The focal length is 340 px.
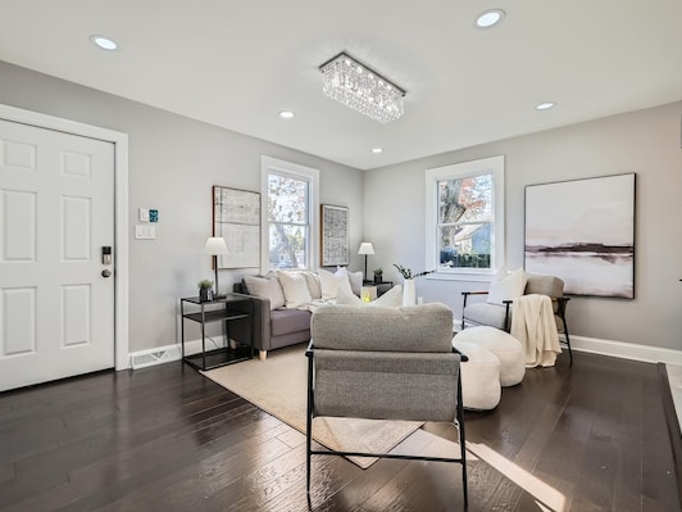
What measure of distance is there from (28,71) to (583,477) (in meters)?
4.54

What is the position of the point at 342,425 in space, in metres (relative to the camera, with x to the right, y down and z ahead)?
(0.00, 1.08, 2.19)

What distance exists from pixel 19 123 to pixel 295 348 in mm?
3237

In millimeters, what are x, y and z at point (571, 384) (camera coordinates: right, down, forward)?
(1919, 1077, 3016)

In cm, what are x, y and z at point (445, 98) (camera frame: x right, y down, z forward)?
(96, -147, 321)

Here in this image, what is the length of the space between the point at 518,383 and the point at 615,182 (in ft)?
8.00

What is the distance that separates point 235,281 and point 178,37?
256 cm

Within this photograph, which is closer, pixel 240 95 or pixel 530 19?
pixel 530 19

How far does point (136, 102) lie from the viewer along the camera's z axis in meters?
3.12

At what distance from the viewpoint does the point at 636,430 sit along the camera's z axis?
2264mm

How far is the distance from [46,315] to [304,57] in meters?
2.93

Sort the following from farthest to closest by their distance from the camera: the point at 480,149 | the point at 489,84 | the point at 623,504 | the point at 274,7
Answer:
1. the point at 480,149
2. the point at 489,84
3. the point at 274,7
4. the point at 623,504

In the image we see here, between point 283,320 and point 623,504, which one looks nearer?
point 623,504

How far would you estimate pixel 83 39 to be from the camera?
216 cm

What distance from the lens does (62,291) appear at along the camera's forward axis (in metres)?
2.72

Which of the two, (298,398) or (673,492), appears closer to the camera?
(673,492)

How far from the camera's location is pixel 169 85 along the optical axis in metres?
2.82

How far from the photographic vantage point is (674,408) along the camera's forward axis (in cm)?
259

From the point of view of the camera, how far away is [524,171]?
4.34 metres

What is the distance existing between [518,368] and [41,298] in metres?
3.92

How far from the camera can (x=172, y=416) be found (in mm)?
2237

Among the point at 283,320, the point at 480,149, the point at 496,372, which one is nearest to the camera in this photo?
the point at 496,372

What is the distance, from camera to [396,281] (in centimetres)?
561
